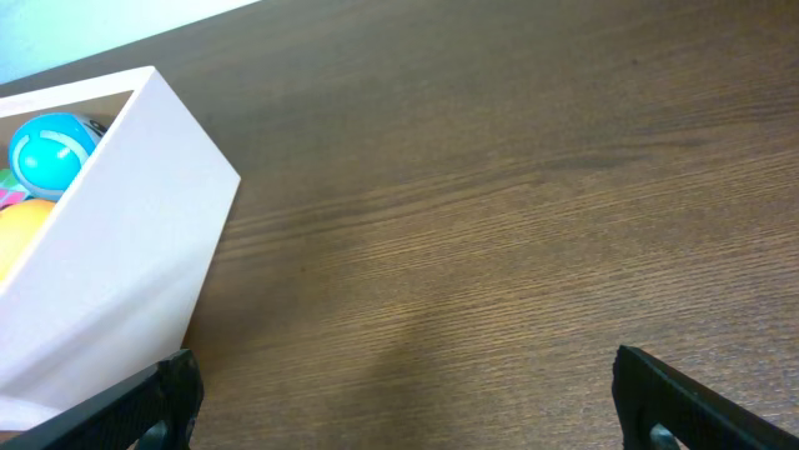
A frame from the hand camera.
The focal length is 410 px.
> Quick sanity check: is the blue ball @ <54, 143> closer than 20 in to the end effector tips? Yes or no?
Yes.
